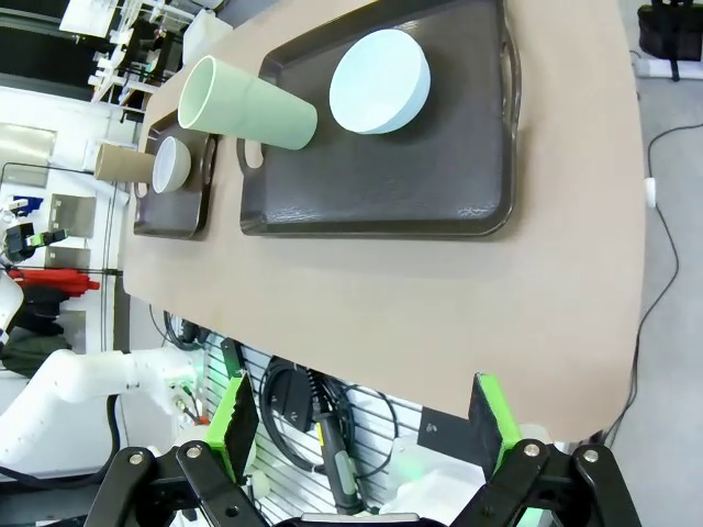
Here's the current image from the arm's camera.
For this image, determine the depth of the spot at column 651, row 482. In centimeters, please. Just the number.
77.4

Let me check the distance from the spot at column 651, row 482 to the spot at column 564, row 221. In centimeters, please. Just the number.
106.0

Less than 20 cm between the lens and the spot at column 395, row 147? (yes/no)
No

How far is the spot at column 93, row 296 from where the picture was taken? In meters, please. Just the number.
3.535

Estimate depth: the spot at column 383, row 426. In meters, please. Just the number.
0.594

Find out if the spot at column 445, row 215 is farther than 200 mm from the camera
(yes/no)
Yes

